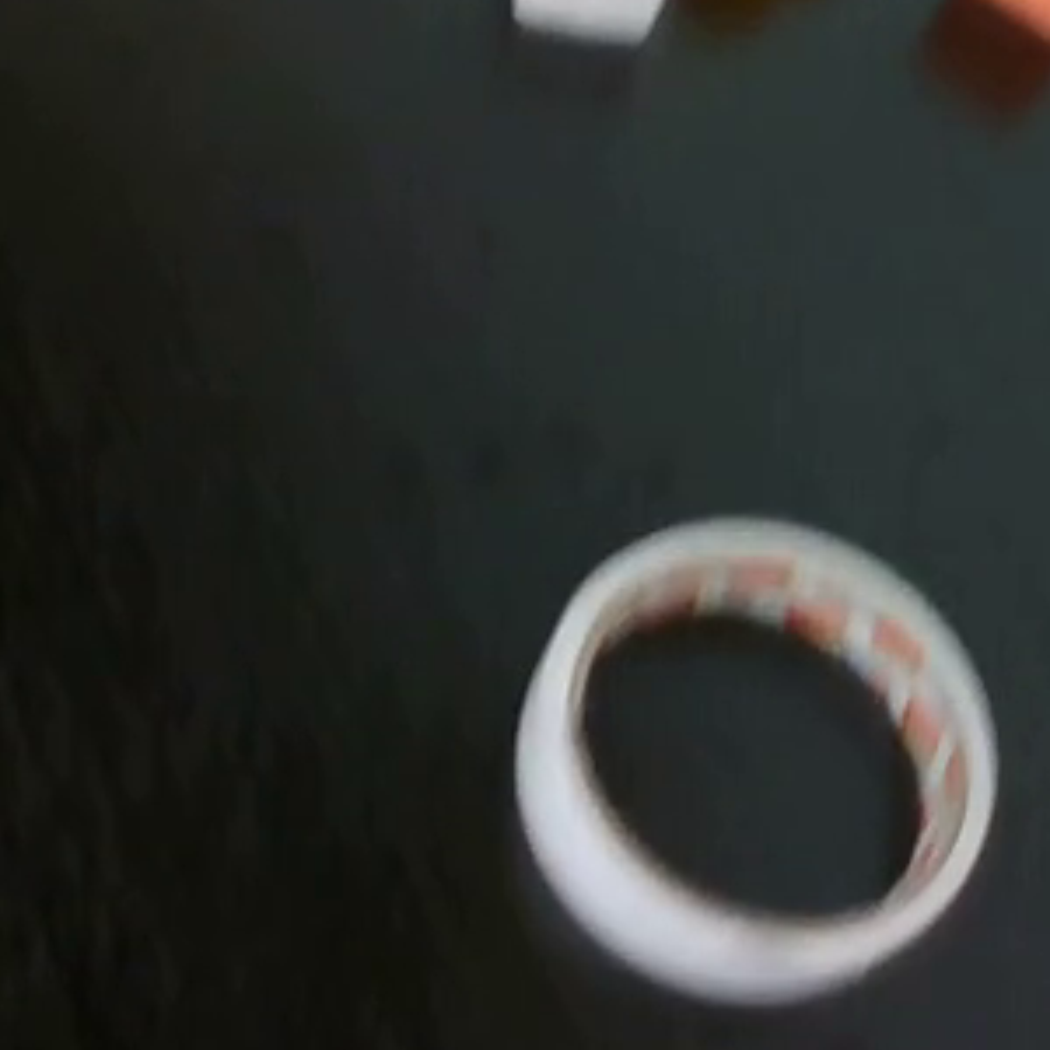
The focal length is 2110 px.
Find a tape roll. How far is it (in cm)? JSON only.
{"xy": [785, 575], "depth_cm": 40.8}
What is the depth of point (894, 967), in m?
0.389
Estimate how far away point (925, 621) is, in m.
0.409
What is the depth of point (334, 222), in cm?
42.5
